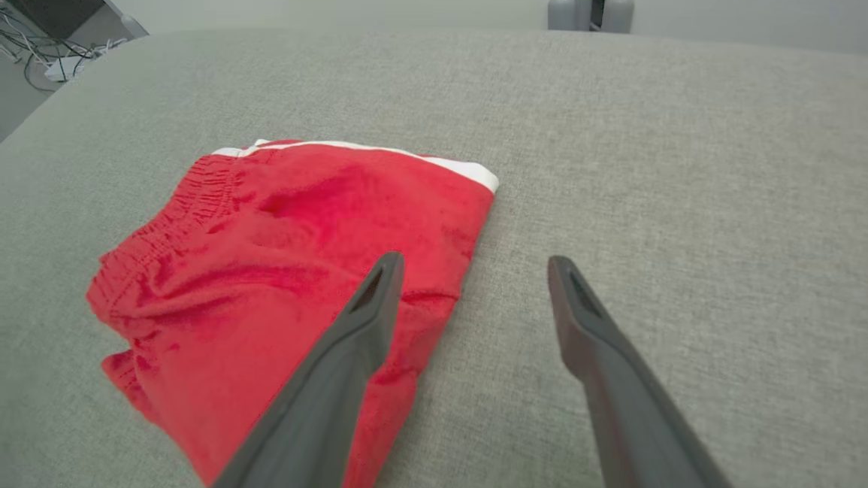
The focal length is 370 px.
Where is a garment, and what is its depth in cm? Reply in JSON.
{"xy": [256, 277], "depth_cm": 14.5}
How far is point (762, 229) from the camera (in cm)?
16.2
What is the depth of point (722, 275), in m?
0.154
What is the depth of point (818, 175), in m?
0.173
